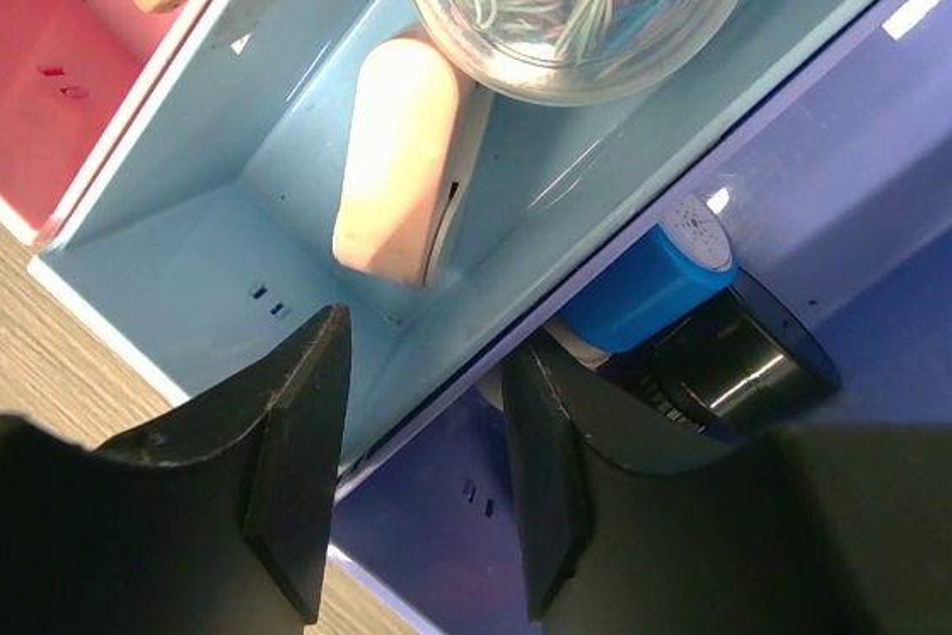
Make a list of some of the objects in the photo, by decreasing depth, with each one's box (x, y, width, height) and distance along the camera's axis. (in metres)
- black cylindrical container: [641, 271, 197, 164], 0.140 m
- white stapler: [333, 29, 160, 256], 0.138 m

